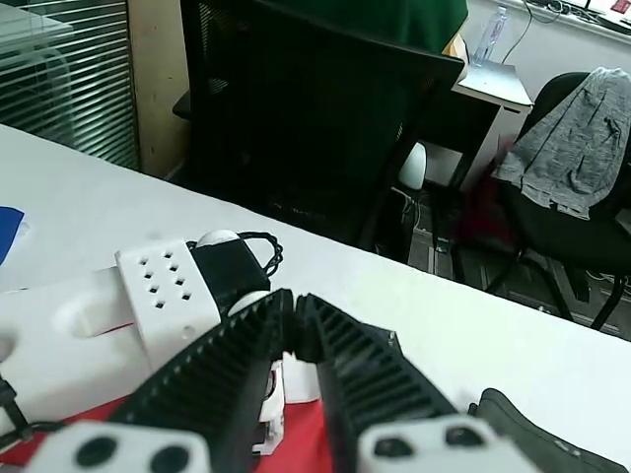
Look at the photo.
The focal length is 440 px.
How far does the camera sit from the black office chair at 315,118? 86.4 cm
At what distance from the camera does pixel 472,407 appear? 46.3 cm
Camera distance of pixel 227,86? 89.6 cm
